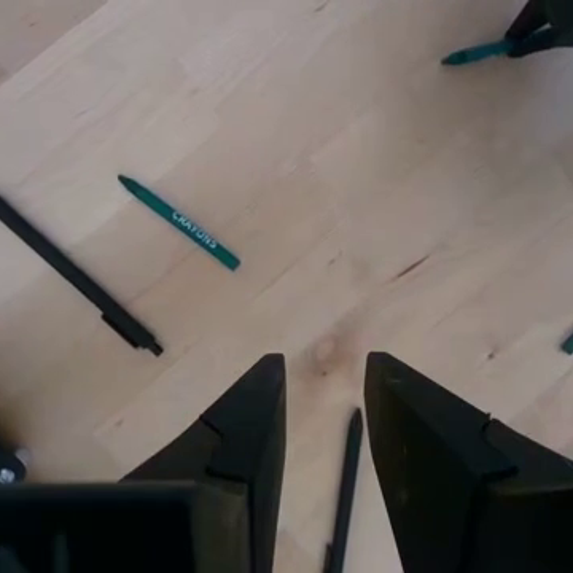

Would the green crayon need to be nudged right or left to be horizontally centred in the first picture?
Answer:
right
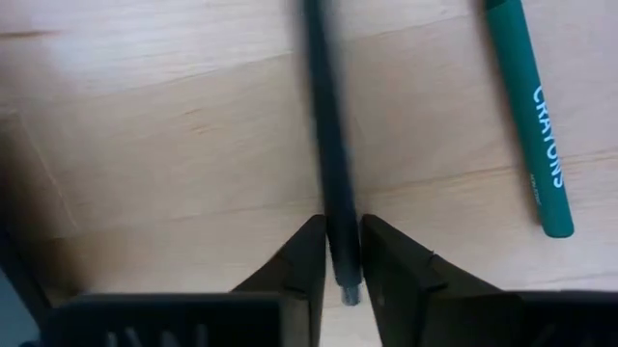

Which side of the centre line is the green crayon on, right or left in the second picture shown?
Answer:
right
